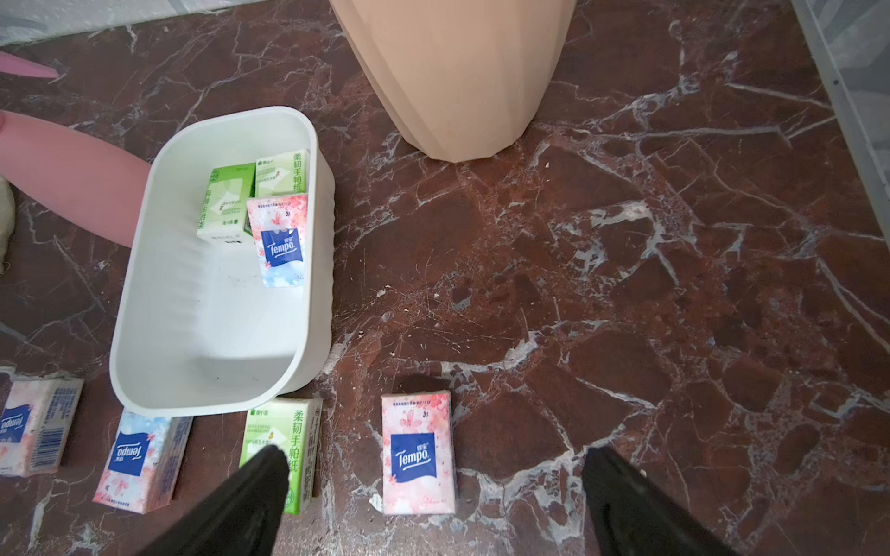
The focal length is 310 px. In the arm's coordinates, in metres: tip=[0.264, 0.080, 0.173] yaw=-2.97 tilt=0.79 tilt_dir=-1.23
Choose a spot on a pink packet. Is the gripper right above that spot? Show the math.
Pink packet: at (418, 452)
Spot straight below the gripper: (470, 413)
Gap right in the picture ≈ -0.036 m
Gap up in the picture ≈ -0.023 m
Picture right, in the arm's axes = (cos(yaw), sin(yaw)) = (cos(-2.97), sin(-2.97)) = (-0.985, -0.171)
Picture up, in the arm's axes = (-sin(yaw), cos(yaw)) = (0.171, -0.985)
Move = gap right * picture right + gap up * picture up = -0.036 * (-0.985, -0.171) + (-0.023) * (0.171, -0.985) = (0.032, 0.029) m
New position = tip + move = (0.264, 0.080) + (0.032, 0.029) = (0.296, 0.109) m
Distance to move = sqrt(0.032^2 + 0.029^2) = 0.043 m
Lined up (within 0.02 m)? 0.043 >= 0.02, so no
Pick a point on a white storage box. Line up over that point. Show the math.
White storage box: at (220, 342)
Spot straight below the gripper: (470, 413)
Gap right in the picture ≈ -0.237 m
Gap up in the picture ≈ 0.056 m
Picture right, in the arm's axes = (cos(yaw), sin(yaw)) = (cos(-2.97), sin(-2.97)) = (-0.985, -0.171)
Picture up, in the arm's axes = (-sin(yaw), cos(yaw)) = (0.171, -0.985)
Move = gap right * picture right + gap up * picture up = -0.237 * (-0.985, -0.171) + 0.056 * (0.171, -0.985) = (0.243, -0.015) m
New position = tip + move = (0.264, 0.080) + (0.243, -0.015) = (0.507, 0.065) m
Distance to move = sqrt(0.243^2 + (-0.015)^2) = 0.243 m
Lined up to begin with (within 0.02 m)? 0.243 >= 0.02, so no
